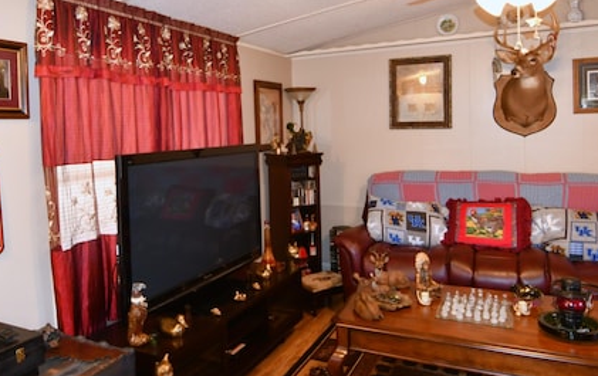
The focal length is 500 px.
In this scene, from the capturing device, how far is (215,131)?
3.43m

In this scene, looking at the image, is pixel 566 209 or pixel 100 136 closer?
pixel 100 136

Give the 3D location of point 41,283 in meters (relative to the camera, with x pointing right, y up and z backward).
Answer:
(-1.20, -0.44, -2.25)

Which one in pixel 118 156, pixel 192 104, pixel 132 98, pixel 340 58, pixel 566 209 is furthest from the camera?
pixel 340 58

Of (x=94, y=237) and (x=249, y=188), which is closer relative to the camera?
(x=94, y=237)

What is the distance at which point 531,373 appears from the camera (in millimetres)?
2346

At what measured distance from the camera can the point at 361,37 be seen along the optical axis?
15.0 feet

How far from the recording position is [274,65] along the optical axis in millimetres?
4488

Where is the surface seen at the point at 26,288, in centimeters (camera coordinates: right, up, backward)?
(-123, -46, -218)

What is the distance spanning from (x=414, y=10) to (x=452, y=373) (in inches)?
106

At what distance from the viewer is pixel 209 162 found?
2.84m

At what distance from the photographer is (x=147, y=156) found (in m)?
2.30

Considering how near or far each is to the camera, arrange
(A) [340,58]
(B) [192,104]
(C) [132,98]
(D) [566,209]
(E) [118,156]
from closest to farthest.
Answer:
1. (E) [118,156]
2. (C) [132,98]
3. (B) [192,104]
4. (D) [566,209]
5. (A) [340,58]

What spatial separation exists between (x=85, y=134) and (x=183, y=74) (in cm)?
92

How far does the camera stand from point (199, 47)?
325cm

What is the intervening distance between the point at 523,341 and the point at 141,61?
2368mm

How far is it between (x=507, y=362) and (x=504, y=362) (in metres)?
0.01

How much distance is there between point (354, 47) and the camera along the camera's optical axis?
459cm

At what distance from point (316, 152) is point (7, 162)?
2686 mm

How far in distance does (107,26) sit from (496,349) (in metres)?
2.43

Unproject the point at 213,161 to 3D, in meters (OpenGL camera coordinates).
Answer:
(-0.50, 0.16, -2.88)

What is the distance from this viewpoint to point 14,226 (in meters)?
2.12
